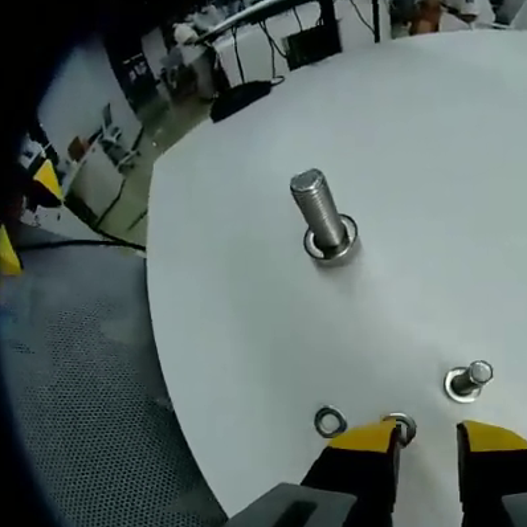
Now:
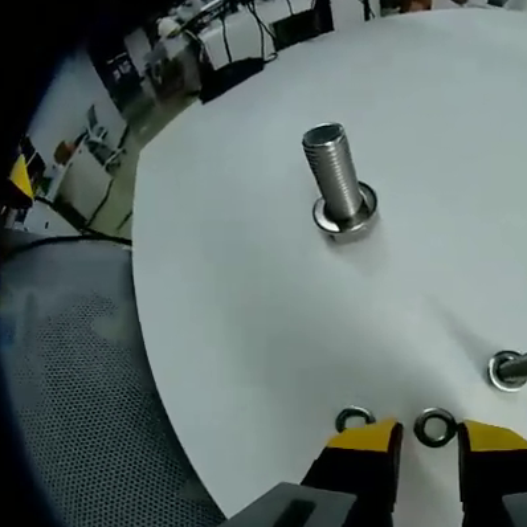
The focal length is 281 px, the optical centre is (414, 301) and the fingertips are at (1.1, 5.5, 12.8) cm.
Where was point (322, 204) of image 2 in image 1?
[311, 234]
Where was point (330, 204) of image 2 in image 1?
[317, 235]
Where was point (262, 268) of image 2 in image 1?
[261, 285]
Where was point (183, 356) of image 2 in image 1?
[190, 359]
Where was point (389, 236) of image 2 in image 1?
[372, 261]
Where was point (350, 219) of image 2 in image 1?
[336, 246]
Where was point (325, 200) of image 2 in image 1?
[313, 231]
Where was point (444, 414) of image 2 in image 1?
[407, 419]
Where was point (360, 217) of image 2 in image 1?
[344, 246]
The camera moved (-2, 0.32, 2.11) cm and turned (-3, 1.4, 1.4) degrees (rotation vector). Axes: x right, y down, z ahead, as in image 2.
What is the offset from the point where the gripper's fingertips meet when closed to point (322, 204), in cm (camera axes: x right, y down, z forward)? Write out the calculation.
Same point in image 1: (311, 234)
Lens distortion: large, but it mostly cancels out here
With the camera's turn undone = (311, 234) rotated by (3, -1.4, -1.4) degrees = (300, 220)
Disparity in x = 300 - 322 = -22 px
Pixels from centre = 300 - 414 = -114 px
Depth = (focal length · move right - pixels from centre · move ahead) / disparity = (281 · (-2) - (-114) · 2.11) / (-22) = (-562 - (-240.54)) / (-22) = -321.46 / (-22) = 14.6 cm
Right of the camera ≈ -5.2 cm
Down from the camera ≈ -5.5 cm
Offset = (right, down, depth) - fingertips = (-5.2, -5.5, 14.6) - (1.1, 5.5, 12.8) = (-6.3, -11.0, 1.8) cm
Would closing now pinch that exact spot? no
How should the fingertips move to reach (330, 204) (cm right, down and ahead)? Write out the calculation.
Same point in image 1: (317, 235)
Lens distortion: small
With the camera's turn undone = (317, 235) rotated by (3, -1.4, -1.4) degrees = (306, 221)
Disparity in x = 306 - 330 = -24 px
Pixels from centre = 306 - 414 = -108 px
Depth = (focal length · move right - pixels from centre · move ahead) / disparity = (281 · (-2) - (-108) · 2.11) / (-24) = (-562 - (-227.88)) / (-24) = -334.12 / (-24) = 13.9 cm
Right of the camera ≈ -4.5 cm
Down from the camera ≈ -5.2 cm
Offset = (right, down, depth) - fingertips = (-4.5, -5.2, 13.9) - (1.1, 5.5, 12.8) = (-5.6, -10.7, 1.1) cm
Would closing now pinch that exact spot? no
